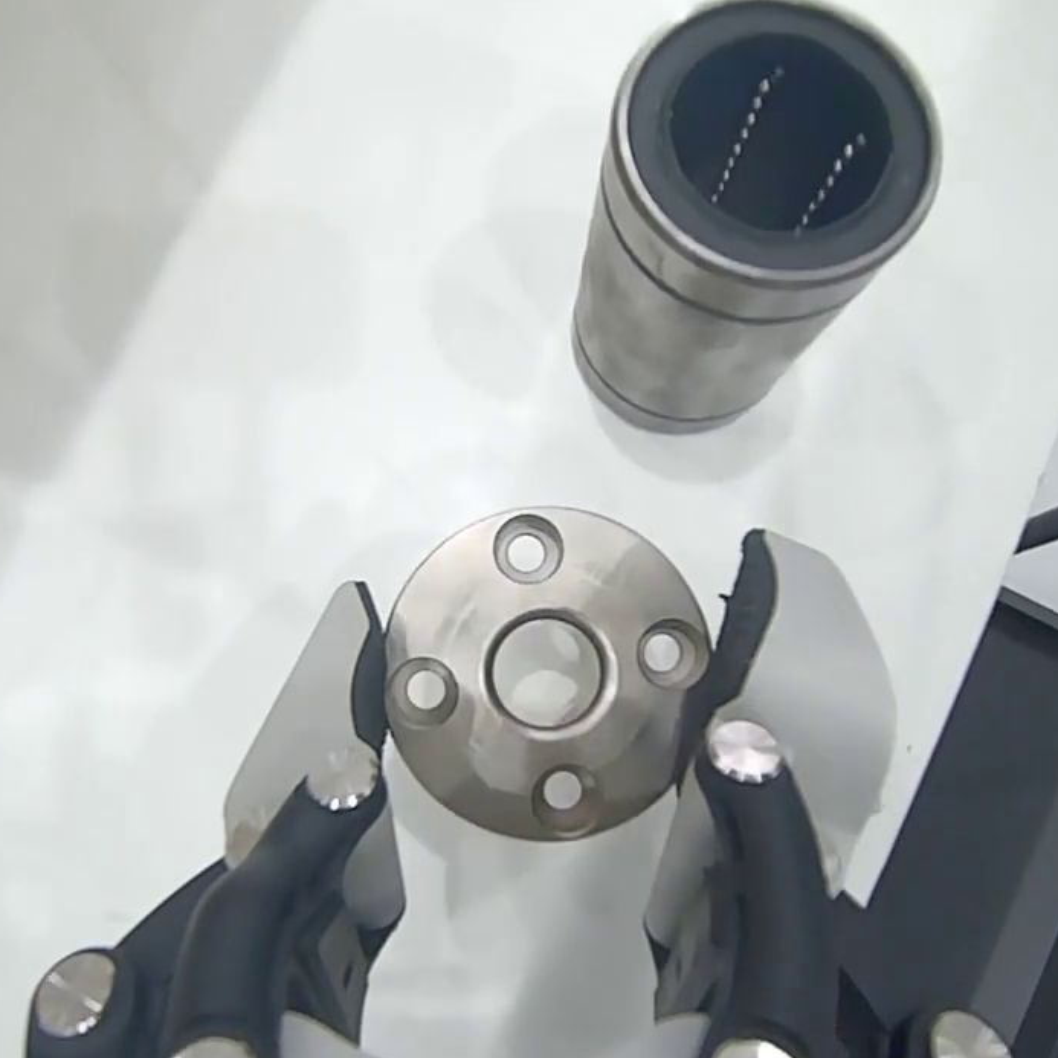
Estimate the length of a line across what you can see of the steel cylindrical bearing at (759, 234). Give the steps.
Physical span ≈ 4.8 cm
Edges: (614, 100), (840, 310)
Span in pixels = √((840 − 614)² + (310 − 100)²) = 309 px
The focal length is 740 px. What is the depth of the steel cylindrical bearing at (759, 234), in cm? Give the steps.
Depth = focal length × physical span ÷ span in pixels = 740 × 4.8 ÷ 309 = 11.5 cm
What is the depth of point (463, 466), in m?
0.176
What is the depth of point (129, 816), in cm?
16.9
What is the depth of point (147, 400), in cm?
17.8
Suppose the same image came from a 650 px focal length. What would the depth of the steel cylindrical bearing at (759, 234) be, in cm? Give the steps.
Depth = focal length × physical span ÷ span in pixels = 650 × 4.8 ÷ 309 = 10.1 cm
